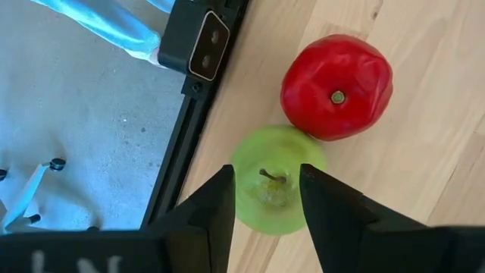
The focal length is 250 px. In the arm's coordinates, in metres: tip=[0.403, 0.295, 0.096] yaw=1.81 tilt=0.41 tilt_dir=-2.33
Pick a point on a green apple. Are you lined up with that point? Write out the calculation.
Green apple: at (276, 216)
Where the gripper would land: (269, 172)
Error right in the picture: about 0.003 m
Error up in the picture: about -0.027 m
Picture right, in the arm's axes = (cos(yaw), sin(yaw)) = (cos(1.81), sin(1.81)) = (-0.237, 0.972)
Picture up, in the arm's axes = (-sin(yaw), cos(yaw)) = (-0.972, -0.237)
Move = error right * picture right + error up * picture up = 0.003 * (-0.237, 0.972) + (-0.027) * (-0.972, -0.237) = (0.026, 0.009) m
Target = tip + move = (0.403, 0.295) + (0.026, 0.009) = (0.429, 0.304) m
Length of the move = sqrt(0.026^2 + 0.009^2) = 0.028 m
Lined up (within 0.02 m)? 0.028 >= 0.02, so no
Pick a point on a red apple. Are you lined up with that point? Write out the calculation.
Red apple: at (338, 86)
Where the gripper would land: (269, 172)
Error right in the picture: about 0.036 m
Error up in the picture: about 0.046 m
Picture right, in the arm's axes = (cos(yaw), sin(yaw)) = (cos(1.81), sin(1.81)) = (-0.237, 0.972)
Picture up, in the arm's axes = (-sin(yaw), cos(yaw)) = (-0.972, -0.237)
Move = error right * picture right + error up * picture up = 0.036 * (-0.237, 0.972) + 0.046 * (-0.972, -0.237) = (-0.053, 0.024) m
Target = tip + move = (0.403, 0.295) + (-0.053, 0.024) = (0.350, 0.319) m
Length of the move = sqrt((-0.053)^2 + 0.024^2) = 0.058 m
Lined up (within 0.02 m)? 0.058 >= 0.02, so no
